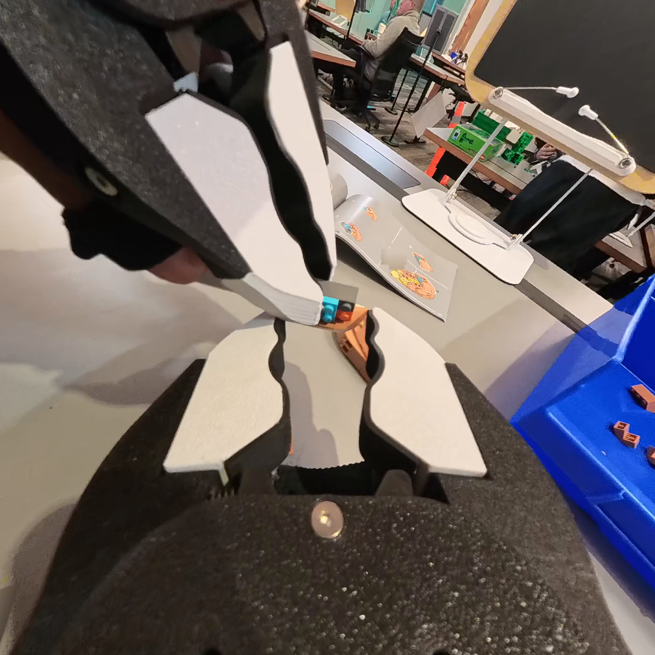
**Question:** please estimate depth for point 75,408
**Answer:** Close to 15.1 centimetres.

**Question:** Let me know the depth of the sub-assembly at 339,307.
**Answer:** Its depth is about 13.0 centimetres.

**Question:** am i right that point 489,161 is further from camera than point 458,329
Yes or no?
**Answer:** Yes.

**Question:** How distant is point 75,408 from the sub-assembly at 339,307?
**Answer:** Close to 15.6 centimetres.

